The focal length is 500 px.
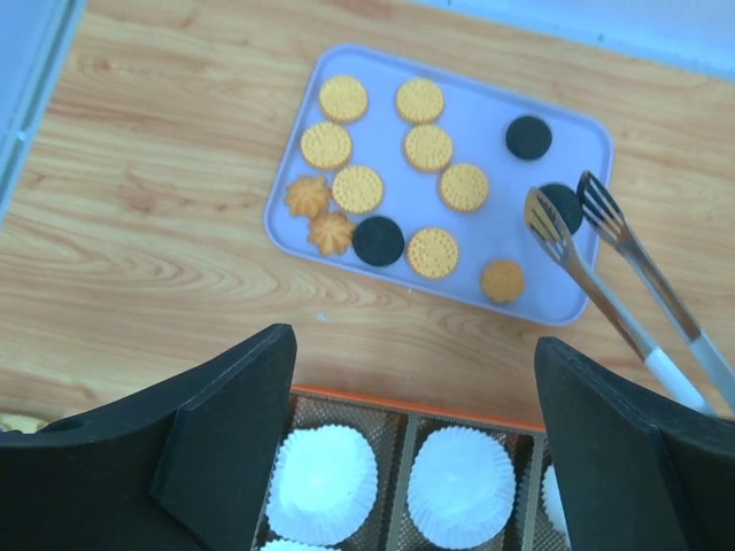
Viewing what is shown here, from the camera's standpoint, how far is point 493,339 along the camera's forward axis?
448 mm

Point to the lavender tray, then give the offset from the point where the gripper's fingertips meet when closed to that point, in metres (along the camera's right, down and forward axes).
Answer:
(482, 109), offset (0.104, -0.189, 0.347)

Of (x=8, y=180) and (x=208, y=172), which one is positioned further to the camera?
(x=8, y=180)

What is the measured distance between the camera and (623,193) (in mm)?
483

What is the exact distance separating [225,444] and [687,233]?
0.52 meters

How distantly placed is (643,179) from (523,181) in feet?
0.43

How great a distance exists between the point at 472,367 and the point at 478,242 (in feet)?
0.39

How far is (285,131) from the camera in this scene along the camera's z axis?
0.49 meters

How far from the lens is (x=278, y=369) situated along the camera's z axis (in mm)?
137

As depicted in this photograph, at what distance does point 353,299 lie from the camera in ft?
1.49

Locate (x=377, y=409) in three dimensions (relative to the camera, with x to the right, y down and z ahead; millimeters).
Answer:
(9, 107, 397)

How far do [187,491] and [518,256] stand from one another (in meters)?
0.42

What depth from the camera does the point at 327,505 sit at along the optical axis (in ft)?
1.32

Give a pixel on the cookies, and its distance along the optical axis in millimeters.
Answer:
[358, 188], 462 millimeters

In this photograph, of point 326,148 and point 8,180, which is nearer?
point 326,148

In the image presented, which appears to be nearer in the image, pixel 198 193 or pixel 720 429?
pixel 720 429

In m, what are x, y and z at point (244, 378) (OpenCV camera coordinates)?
(-0.026, 0.022, 0.110)

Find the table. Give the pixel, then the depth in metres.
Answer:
(149, 265), 0.454 metres

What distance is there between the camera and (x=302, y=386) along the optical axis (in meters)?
0.39

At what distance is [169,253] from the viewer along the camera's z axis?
457 mm
